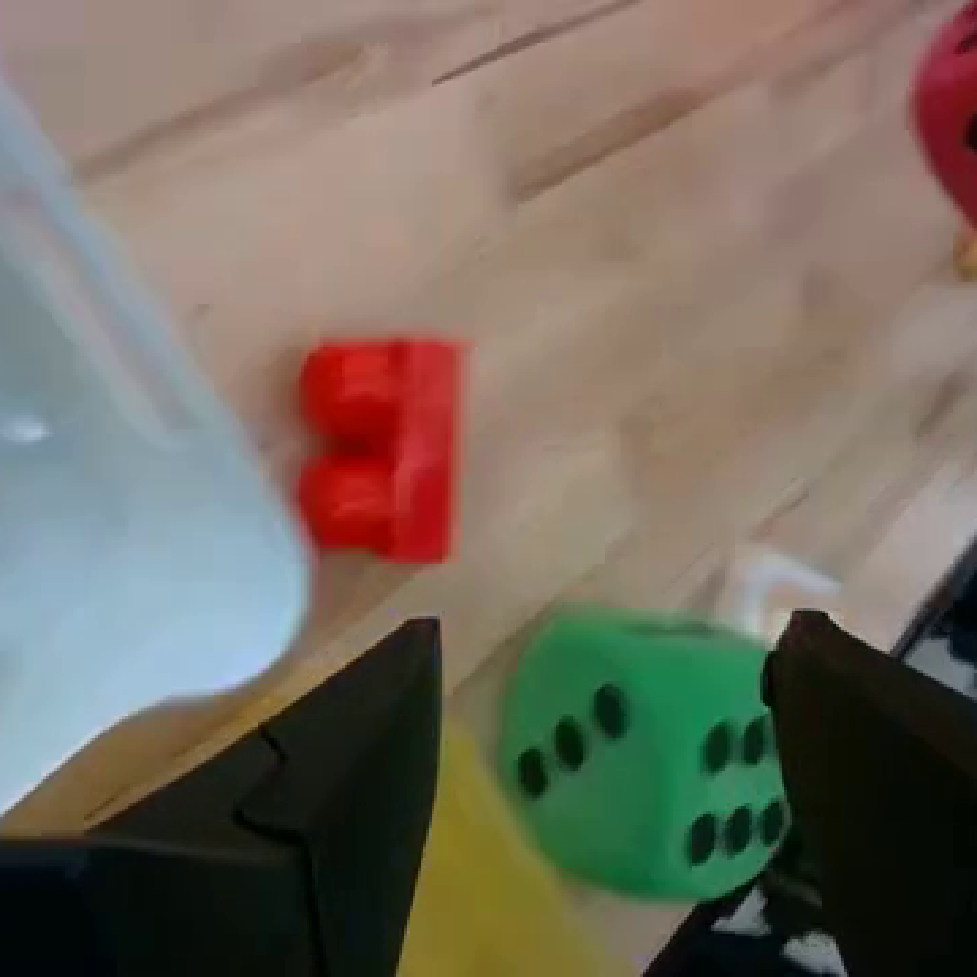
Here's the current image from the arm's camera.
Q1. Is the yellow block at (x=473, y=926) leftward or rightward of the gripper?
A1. left

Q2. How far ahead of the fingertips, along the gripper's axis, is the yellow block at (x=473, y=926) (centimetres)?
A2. 14.8

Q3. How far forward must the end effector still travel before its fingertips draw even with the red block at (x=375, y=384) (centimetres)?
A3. 13.7

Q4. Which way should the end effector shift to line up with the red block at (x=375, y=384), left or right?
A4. left

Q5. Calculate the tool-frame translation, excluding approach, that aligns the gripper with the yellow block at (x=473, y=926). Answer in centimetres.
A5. left 3.0, down 19.9

